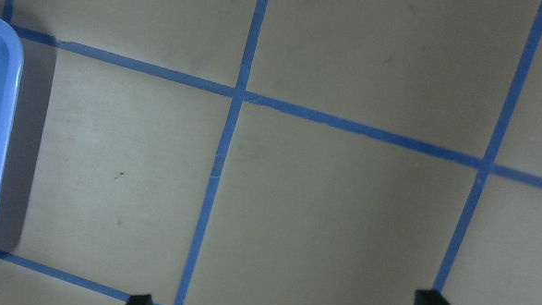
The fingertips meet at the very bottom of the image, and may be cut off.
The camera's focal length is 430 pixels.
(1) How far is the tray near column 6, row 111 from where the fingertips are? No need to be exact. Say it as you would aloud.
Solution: Thirty-six centimetres.
